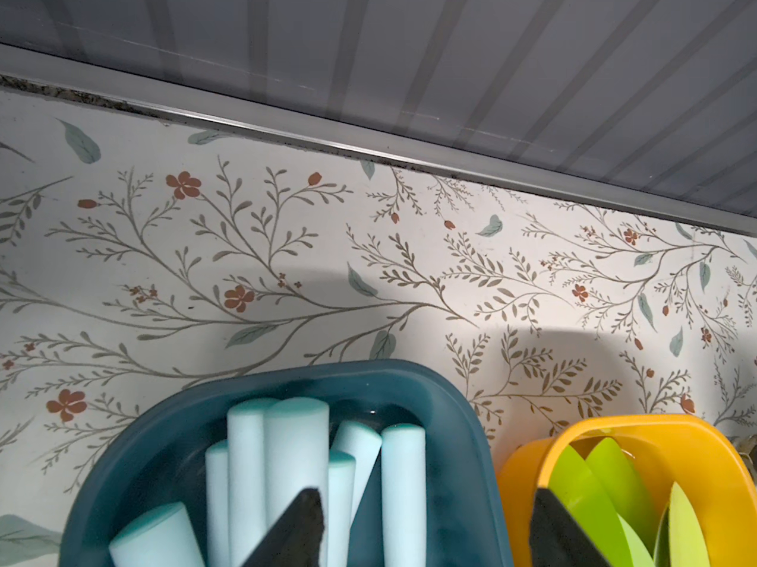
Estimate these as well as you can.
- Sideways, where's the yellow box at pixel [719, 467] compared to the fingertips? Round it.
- That's 7 inches to the right.
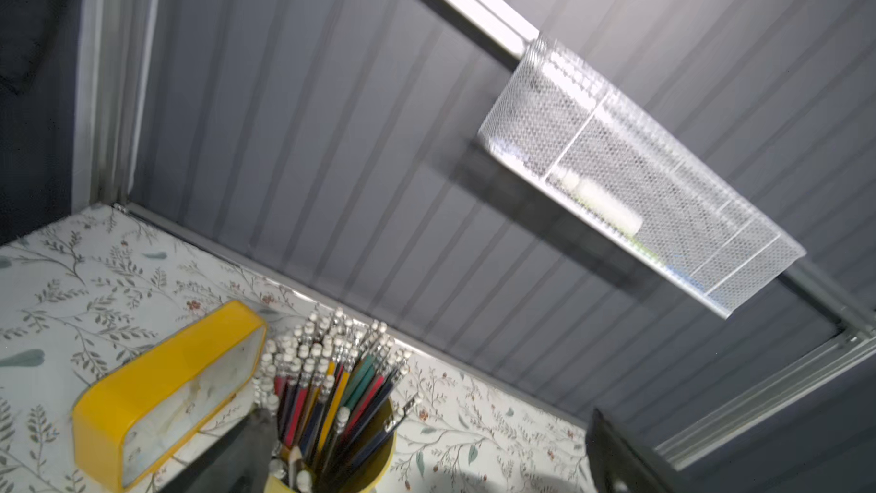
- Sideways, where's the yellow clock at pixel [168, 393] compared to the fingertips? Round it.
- That's 8 inches to the left.
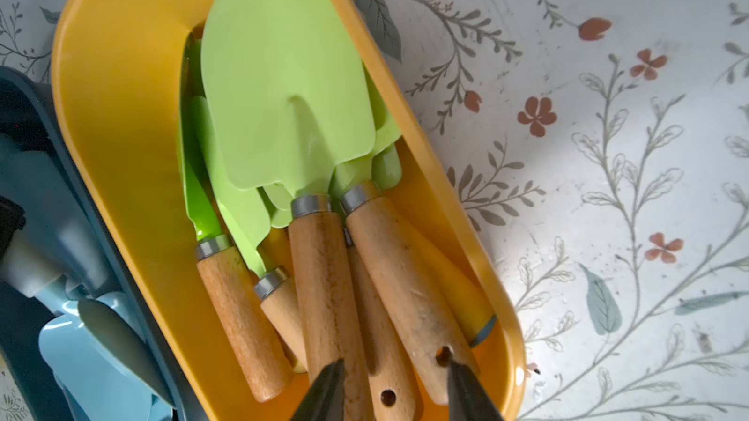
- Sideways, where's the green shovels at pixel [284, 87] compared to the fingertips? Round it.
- That's 2 inches to the left.
